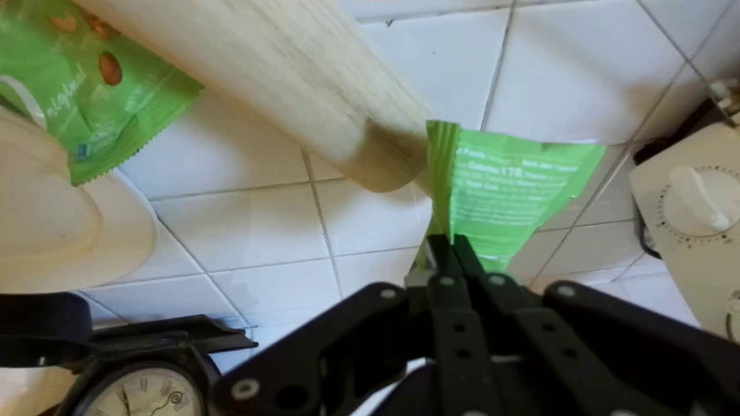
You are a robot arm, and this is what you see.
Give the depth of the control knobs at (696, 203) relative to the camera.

around 9.9 in

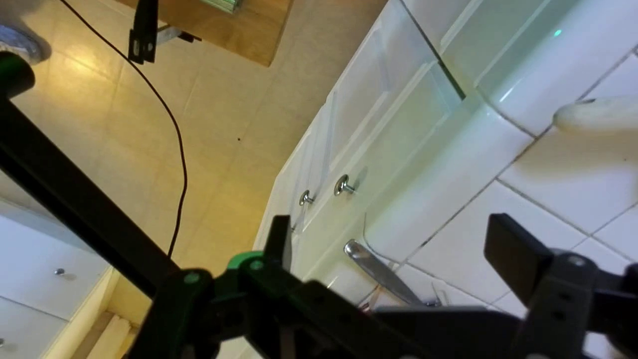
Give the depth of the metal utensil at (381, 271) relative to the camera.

around 12.8 in

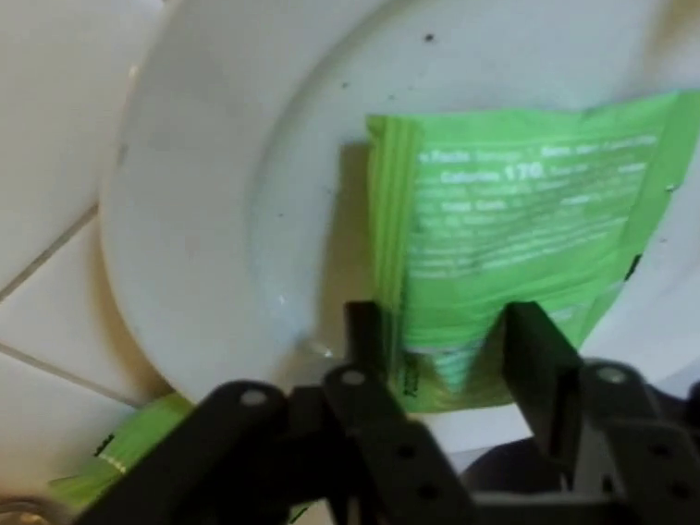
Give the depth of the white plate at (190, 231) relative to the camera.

around 6.0 in

